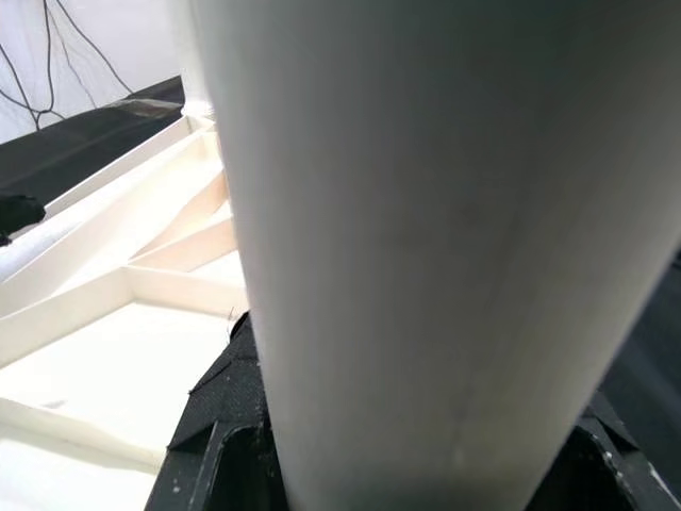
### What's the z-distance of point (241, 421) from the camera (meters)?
About 0.063 meters

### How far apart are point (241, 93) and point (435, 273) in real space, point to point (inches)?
About 1.1 inches

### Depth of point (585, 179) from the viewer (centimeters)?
About 3.9 centimeters

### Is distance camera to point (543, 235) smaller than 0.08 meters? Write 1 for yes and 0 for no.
1

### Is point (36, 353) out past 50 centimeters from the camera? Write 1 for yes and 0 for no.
0

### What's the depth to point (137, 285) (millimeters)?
About 325 millimeters

